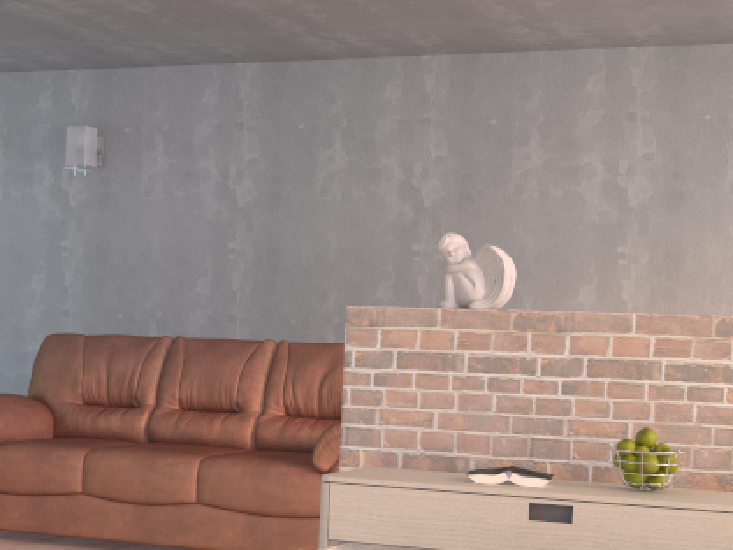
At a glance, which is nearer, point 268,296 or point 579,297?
point 579,297

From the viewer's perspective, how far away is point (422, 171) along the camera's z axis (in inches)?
323

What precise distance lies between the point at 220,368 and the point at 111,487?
0.93 m

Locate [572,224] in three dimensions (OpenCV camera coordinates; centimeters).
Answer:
(102, -25, 793)

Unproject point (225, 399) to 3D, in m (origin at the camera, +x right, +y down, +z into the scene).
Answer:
(-0.67, 0.59, 7.34)

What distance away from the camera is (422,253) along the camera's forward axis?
817 centimetres

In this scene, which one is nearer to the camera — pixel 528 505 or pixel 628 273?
pixel 528 505

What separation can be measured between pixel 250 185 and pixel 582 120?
1813mm

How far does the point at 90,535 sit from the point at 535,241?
273 cm

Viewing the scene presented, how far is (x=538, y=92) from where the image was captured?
26.3 feet

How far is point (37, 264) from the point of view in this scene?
8909 millimetres

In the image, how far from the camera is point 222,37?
787 cm

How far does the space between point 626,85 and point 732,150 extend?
0.61 metres

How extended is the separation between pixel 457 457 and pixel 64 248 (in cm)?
504

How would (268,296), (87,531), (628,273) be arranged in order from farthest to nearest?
(268,296) → (628,273) → (87,531)

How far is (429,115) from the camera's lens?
8202 mm

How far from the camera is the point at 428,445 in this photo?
14.1 ft

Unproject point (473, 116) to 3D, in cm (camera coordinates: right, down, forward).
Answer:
(54, -81, 812)

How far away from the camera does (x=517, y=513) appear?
3.75 metres

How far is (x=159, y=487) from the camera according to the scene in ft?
21.8

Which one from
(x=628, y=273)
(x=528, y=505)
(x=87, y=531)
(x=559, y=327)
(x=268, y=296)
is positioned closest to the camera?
(x=528, y=505)

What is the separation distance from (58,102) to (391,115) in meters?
2.01

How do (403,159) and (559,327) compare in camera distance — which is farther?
(403,159)
